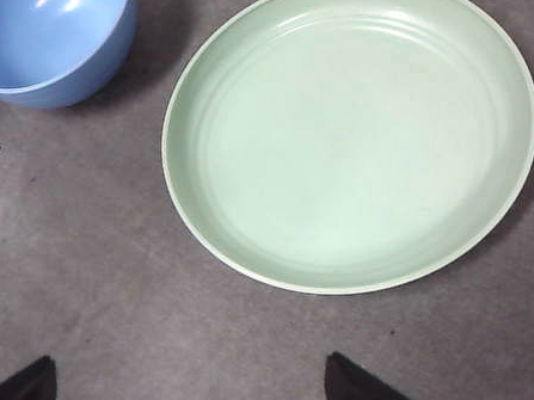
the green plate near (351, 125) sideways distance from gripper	Right: 9.6 centimeters.
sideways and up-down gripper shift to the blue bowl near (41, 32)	Left: 11.4 centimeters, up: 7.3 centimeters.
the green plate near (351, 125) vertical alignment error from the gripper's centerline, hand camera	Up: 2.1 centimeters.
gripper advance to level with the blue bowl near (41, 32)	34.2 centimeters.
